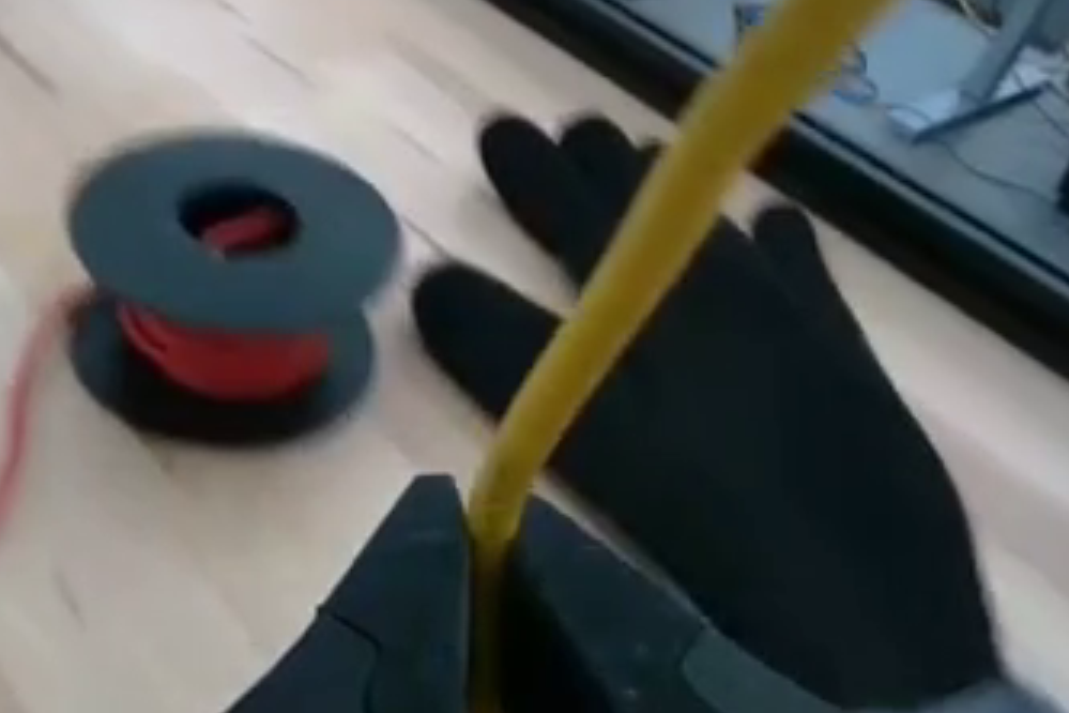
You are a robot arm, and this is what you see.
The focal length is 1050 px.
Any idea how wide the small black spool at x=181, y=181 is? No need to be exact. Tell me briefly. I'd put it at 2 in.
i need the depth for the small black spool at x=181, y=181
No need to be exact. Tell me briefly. Around 9 in.
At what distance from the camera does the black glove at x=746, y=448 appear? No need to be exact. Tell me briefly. Maybe 9 in.
